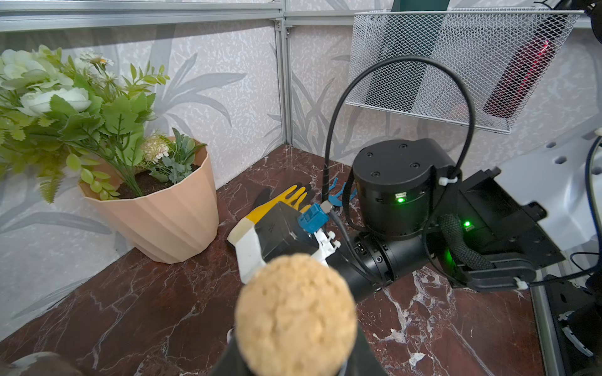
Would you say the spot at x=491, y=138 sits under 90 cm away from the camera? (Y/N)
Answer: Y
So how far away from us is the spot at x=82, y=282 in this picture (cm)? Just the number.
Answer: 42.0
How far does the spot at x=263, y=97 lie from the point of view of this shot (cm)? Just the number.
Answer: 70.6
How far does the spot at x=240, y=22 lie from the point of view of this shot (cm)? Just the number.
Answer: 55.1
